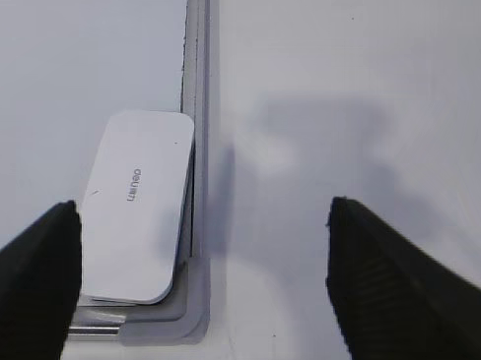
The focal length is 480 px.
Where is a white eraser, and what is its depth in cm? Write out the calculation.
Location: (137, 205)
Edge pixels: (82, 202), (183, 214)
Apparent size = √((183 − 82)² + (214 − 202)²) = 102 px
Physical size ≈ 6.3 cm
Depth = focal length × physical size ÷ apparent size = 480 × 6.3 ÷ 102 = 29.6 cm
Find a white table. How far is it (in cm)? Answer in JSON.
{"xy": [363, 59], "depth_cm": 41.1}
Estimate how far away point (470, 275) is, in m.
0.300
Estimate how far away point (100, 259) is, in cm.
27.4
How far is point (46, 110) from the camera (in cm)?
37.3
